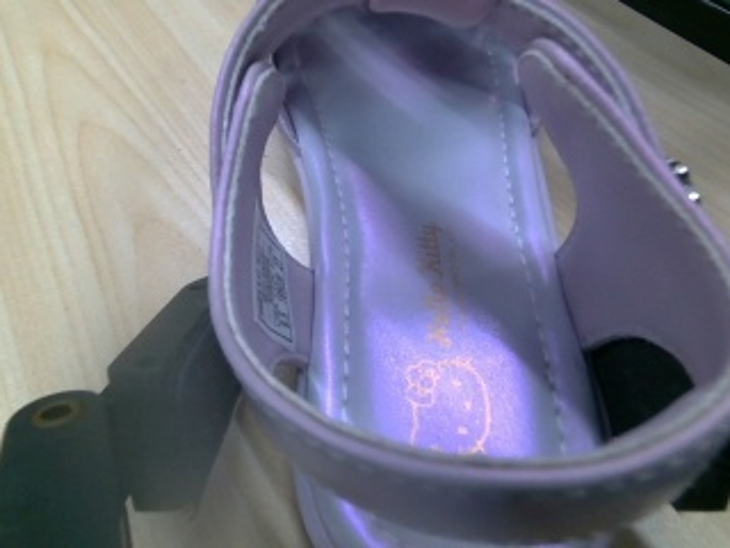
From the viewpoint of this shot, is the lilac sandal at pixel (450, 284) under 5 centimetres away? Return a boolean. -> False
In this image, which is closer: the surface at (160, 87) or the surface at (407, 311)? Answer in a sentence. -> Looking at the surface at (160, 87) and the surface at (407, 311), the camera sits closer to the surface at (407, 311).
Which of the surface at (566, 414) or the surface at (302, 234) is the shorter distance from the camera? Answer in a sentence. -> Of the surface at (566, 414) and the surface at (302, 234), the lower depth value goes to the surface at (566, 414).
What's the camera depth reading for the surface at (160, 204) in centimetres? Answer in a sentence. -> In this image, the depth of the surface at (160, 204) is roughly 12.9 centimetres.
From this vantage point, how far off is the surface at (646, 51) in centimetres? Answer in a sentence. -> Looking through the camera, the surface at (646, 51) is about 15.6 centimetres away.
